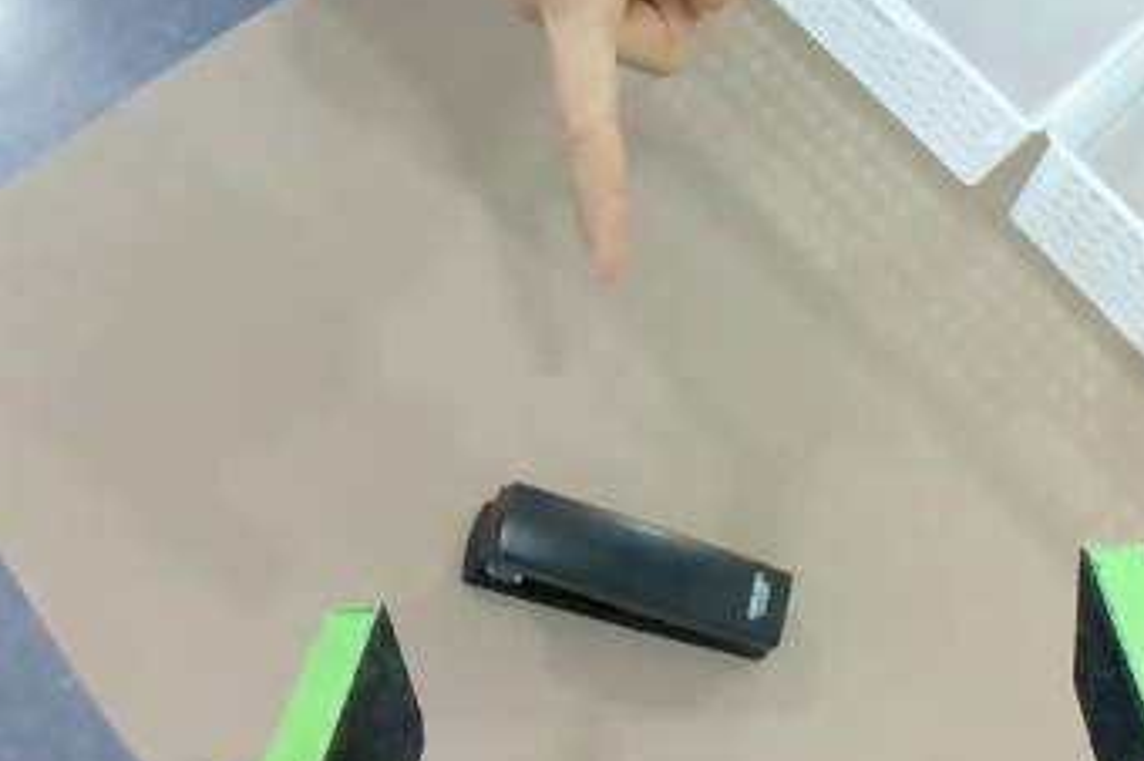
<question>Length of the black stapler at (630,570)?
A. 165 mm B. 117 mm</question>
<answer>B. 117 mm</answer>
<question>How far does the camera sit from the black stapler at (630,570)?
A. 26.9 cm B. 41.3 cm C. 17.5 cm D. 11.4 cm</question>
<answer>B. 41.3 cm</answer>
